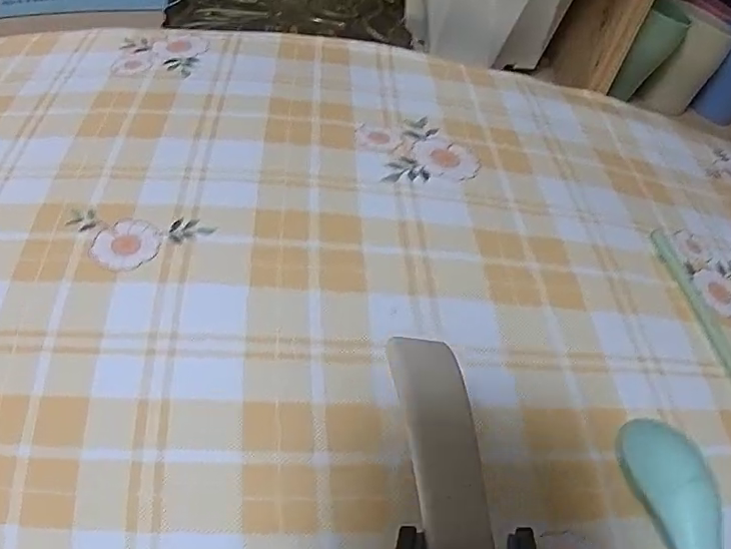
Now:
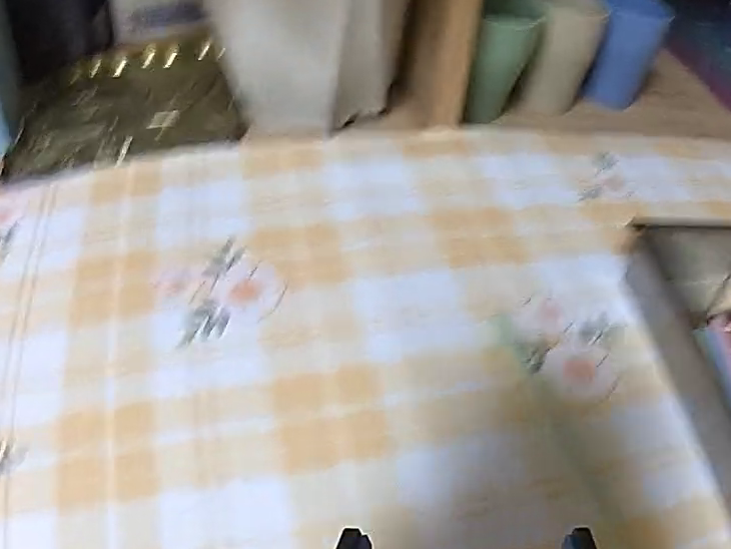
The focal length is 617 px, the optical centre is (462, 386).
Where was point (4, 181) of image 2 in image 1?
[170, 26]
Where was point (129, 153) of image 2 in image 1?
[304, 34]
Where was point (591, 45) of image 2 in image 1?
[716, 61]
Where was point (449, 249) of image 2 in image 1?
[612, 178]
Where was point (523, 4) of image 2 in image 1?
[675, 8]
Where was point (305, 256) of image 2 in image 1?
[493, 148]
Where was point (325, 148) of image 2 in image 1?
[500, 77]
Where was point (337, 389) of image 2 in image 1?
[534, 250]
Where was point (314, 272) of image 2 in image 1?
[504, 162]
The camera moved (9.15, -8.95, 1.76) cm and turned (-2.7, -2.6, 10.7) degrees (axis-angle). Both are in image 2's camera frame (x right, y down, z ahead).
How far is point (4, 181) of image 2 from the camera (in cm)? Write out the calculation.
Same point in image 1: (170, 26)
Lens distortion: too large to triangulate
Depth ≈ 35.8 cm
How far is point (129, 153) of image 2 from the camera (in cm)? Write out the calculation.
Same point in image 1: (304, 34)
Lens distortion: too large to triangulate
Depth ≈ 39.3 cm
